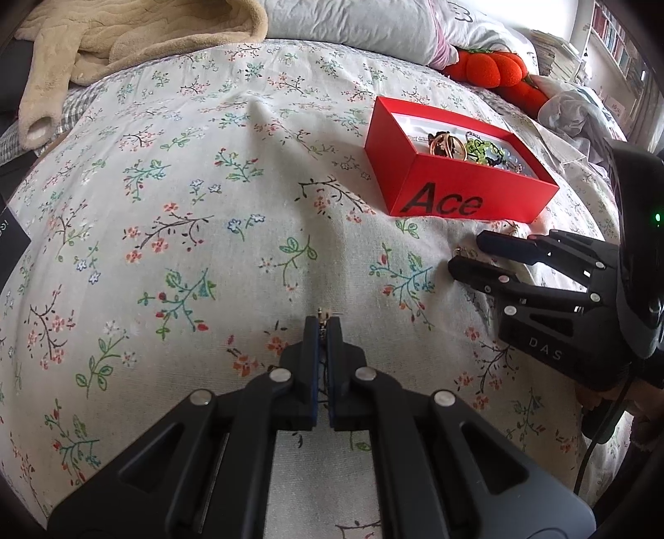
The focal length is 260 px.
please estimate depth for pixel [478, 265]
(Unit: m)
About 0.140 m.
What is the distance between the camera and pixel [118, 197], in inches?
About 5.7 in.
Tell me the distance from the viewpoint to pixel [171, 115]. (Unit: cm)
About 22.3 cm.
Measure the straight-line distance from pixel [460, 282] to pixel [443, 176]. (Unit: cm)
About 7.3 cm.
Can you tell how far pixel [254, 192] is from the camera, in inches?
About 6.6 in.
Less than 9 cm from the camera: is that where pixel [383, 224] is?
No.
